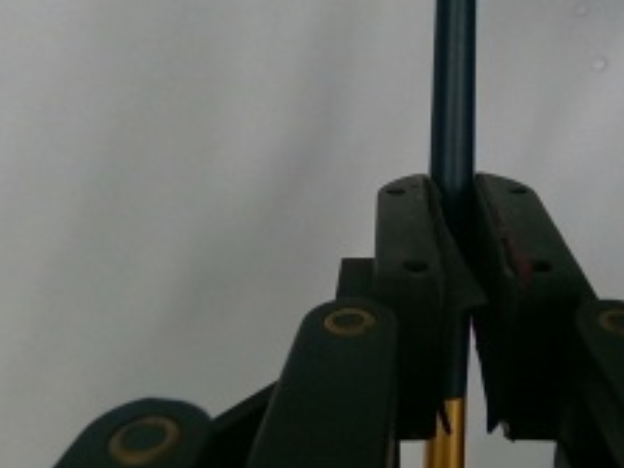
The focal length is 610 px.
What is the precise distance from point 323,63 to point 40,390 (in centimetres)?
11.8

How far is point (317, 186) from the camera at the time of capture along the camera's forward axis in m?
0.163

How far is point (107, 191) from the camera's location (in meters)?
0.167

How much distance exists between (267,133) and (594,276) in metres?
0.099

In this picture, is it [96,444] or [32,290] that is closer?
[96,444]

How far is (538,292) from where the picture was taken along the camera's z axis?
7.1cm

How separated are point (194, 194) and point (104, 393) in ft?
0.202

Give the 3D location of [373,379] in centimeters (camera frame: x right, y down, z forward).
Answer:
(0.6, 1.4, 6.1)

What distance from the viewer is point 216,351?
0.573 feet

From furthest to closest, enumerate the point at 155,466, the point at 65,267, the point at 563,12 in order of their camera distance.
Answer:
the point at 65,267
the point at 563,12
the point at 155,466

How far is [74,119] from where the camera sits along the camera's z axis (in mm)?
163

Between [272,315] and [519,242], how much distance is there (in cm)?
10.2

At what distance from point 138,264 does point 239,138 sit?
4.4 centimetres

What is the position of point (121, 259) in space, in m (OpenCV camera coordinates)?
(-0.050, 0.006, 0.170)

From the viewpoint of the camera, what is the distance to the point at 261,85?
158 mm

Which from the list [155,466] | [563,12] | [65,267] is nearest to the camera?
[155,466]

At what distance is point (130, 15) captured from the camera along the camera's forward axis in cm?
15.7

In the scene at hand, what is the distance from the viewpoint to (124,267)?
6.73 inches

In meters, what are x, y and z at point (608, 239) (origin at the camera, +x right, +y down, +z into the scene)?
(0.083, 0.002, 0.161)

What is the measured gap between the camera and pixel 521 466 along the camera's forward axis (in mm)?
177

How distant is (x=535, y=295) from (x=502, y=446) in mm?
122

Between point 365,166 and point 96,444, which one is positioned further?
point 365,166
